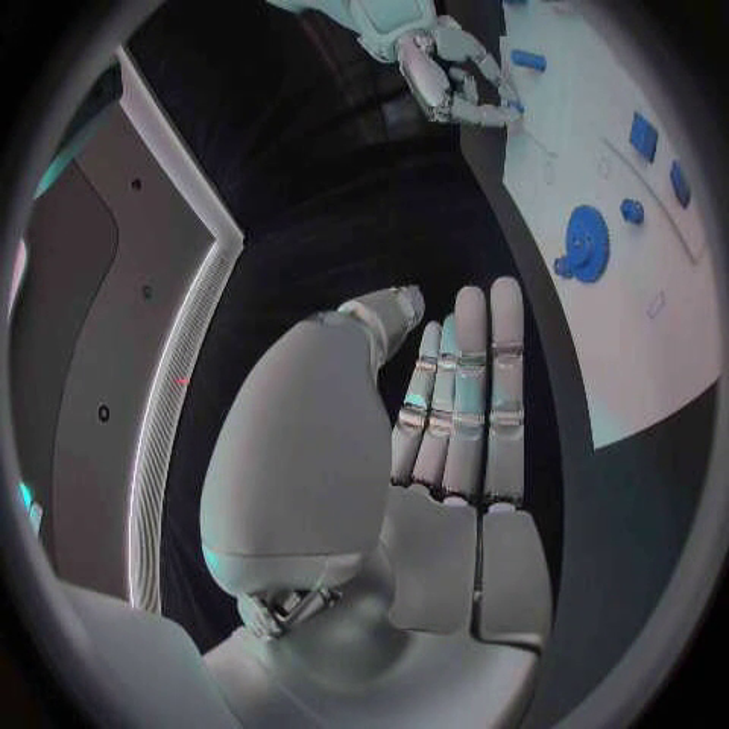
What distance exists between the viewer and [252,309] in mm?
1005

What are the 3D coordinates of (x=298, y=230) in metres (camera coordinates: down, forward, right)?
(-0.619, 1.052, -0.394)

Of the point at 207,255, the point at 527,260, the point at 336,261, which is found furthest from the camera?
the point at 207,255

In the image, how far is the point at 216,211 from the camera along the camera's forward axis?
3.818 ft

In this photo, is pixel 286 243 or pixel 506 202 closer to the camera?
pixel 506 202

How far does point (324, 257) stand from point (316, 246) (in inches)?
3.88

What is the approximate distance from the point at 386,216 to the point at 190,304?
1343mm

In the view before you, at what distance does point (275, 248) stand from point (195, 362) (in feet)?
2.761

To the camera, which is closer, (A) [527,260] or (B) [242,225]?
(A) [527,260]

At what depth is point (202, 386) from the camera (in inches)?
40.86

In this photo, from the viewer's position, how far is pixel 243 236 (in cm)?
136.3

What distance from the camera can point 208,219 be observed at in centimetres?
113.0

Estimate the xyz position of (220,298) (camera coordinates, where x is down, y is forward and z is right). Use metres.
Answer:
(-0.386, 1.245, -1.051)

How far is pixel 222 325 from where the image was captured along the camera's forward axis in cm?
111.5

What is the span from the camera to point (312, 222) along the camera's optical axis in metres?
1.019

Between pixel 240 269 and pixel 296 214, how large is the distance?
1.671 feet

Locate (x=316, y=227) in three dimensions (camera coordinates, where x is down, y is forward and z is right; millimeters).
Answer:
(-585, 985, -268)

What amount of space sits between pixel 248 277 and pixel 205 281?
1.324 feet

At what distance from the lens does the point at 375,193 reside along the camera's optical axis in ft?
2.897

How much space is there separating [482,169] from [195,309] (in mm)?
1659

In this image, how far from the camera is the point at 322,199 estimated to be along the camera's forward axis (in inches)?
41.18

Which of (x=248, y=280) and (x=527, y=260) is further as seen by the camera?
(x=248, y=280)

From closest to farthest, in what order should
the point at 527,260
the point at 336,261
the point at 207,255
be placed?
the point at 527,260 < the point at 336,261 < the point at 207,255
